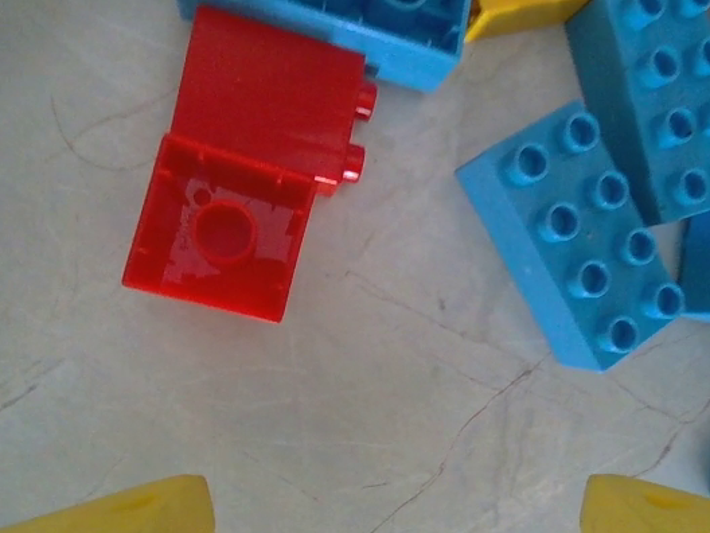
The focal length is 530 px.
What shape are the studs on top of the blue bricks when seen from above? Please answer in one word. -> Round
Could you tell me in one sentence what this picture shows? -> Red, blue and yellow toy building bricks lie scattered on a pale, marbled surface, with two yellow gripper tips at the bottom edge.
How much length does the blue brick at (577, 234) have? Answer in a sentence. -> End to end, the blue brick at (577, 234) spans about 6.1 cm.
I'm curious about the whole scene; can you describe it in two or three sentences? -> Several plastic toy bricks are spread over a greyish surface with thin, dark vein-like lines. Two red ones sit together on the left, while blue ones are on the right and along the top, with a bit of yellow at the top too. The yellow tips of a gripper poke in from the two bottom corners.
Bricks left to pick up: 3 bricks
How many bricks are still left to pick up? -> 3 bricks
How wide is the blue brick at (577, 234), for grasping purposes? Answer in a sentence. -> The blue brick at (577, 234) is roughly 3.6 cm across.
